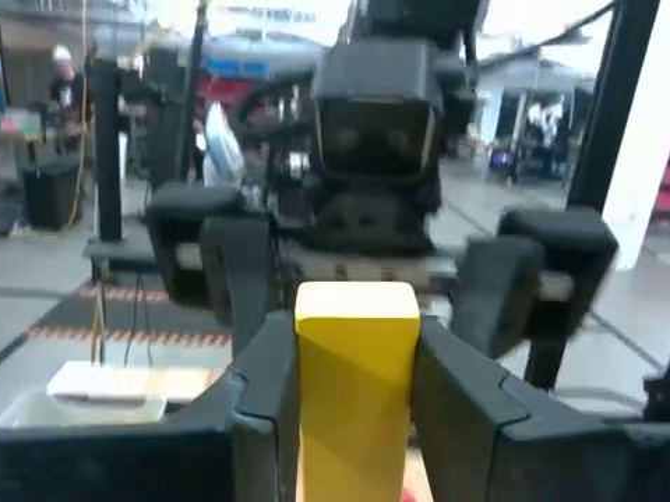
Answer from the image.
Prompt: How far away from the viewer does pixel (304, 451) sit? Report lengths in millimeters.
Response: 92 mm

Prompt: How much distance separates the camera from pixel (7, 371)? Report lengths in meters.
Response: 2.143 m

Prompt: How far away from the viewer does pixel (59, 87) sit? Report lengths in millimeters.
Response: 4288 mm

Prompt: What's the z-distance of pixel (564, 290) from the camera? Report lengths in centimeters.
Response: 18.0 cm

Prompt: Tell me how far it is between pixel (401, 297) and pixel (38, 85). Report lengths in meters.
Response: 5.271 m

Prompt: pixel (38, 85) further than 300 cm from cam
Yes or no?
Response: yes

